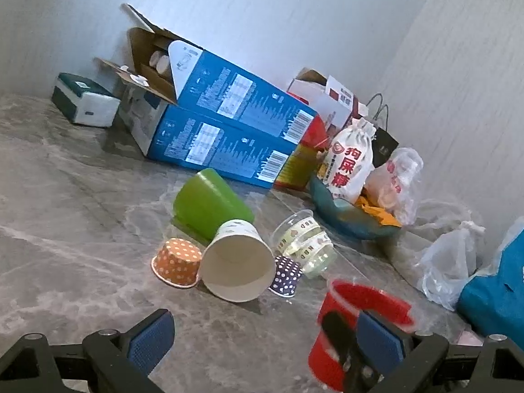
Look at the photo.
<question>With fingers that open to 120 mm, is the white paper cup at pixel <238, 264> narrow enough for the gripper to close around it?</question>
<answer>Yep</answer>
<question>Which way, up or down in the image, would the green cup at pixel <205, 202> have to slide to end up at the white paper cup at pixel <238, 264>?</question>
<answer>Down</answer>
